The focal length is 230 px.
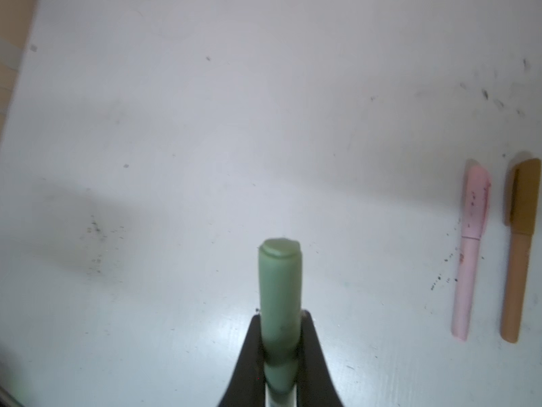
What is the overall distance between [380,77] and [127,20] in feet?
1.37

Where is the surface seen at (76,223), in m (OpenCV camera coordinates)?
(-0.305, 0.028, 0.370)

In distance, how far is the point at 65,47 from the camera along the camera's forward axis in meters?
0.43

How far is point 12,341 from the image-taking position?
39.2cm

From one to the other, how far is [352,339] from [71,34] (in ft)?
2.12

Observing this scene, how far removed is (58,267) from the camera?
0.37 m

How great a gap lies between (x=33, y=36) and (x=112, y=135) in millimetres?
339

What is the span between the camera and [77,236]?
366 millimetres

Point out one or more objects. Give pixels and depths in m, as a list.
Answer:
- thin pale green pen (279, 282): 0.063 m
- thin pale pink pen (469, 253): 0.190 m
- thin brown pen (518, 253): 0.176 m

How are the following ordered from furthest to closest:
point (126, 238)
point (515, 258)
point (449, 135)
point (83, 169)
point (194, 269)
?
point (83, 169), point (126, 238), point (194, 269), point (449, 135), point (515, 258)

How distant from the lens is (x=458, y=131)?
8.06 inches

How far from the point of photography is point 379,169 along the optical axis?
0.22m

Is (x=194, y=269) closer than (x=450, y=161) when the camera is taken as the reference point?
No

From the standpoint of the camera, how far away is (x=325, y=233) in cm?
23.6

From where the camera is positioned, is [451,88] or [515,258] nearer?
[515,258]

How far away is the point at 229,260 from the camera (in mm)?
271

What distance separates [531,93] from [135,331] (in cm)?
48.8

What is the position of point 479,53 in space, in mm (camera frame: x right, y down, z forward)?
(196, -133, 205)
